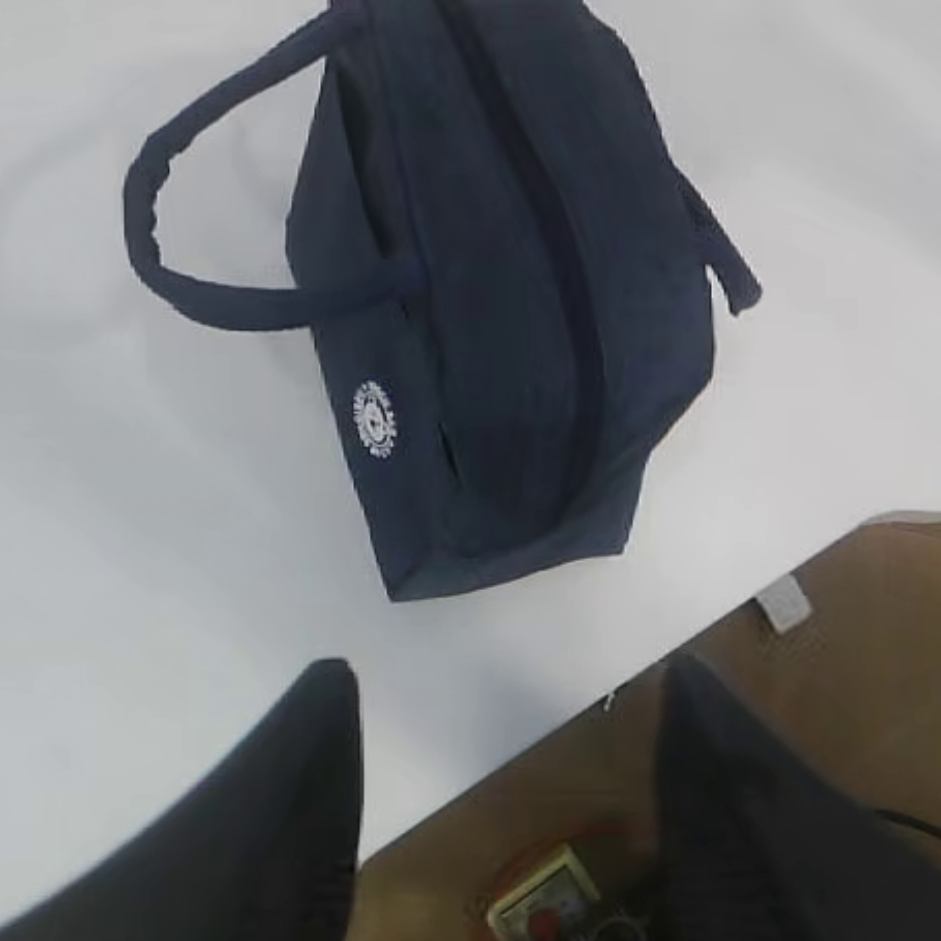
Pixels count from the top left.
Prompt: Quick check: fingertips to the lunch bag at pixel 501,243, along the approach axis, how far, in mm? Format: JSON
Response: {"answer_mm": 264}

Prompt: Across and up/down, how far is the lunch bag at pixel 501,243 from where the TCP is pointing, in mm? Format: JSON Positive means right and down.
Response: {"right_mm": -2, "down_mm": -16}

